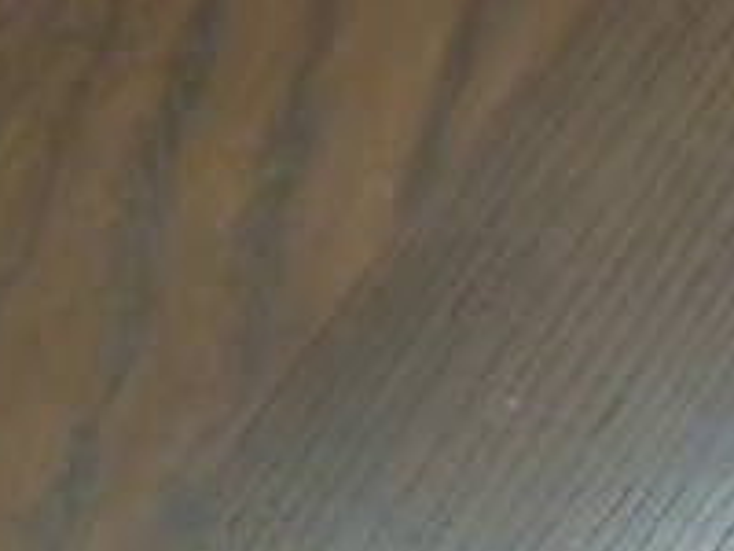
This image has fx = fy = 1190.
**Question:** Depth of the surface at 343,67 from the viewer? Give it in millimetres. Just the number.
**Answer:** 212

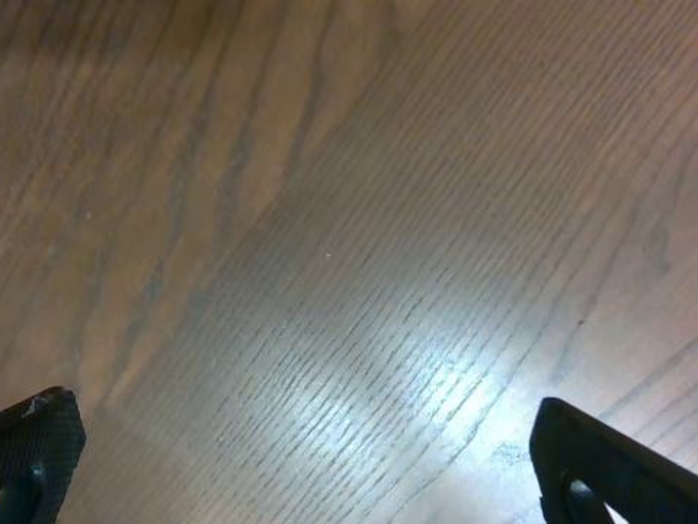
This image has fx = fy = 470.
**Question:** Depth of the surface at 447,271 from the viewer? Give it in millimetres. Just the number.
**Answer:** 234

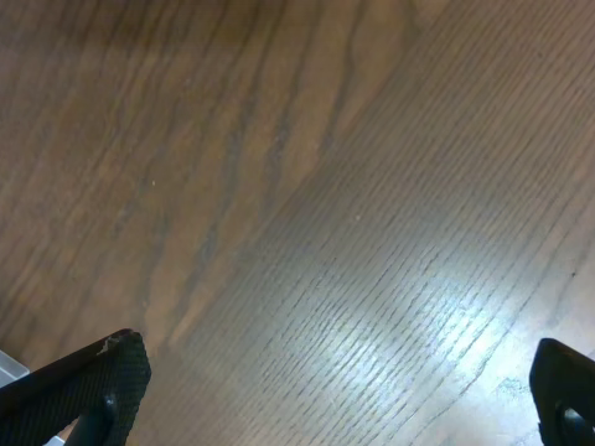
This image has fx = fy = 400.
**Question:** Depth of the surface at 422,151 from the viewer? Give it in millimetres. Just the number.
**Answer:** 210

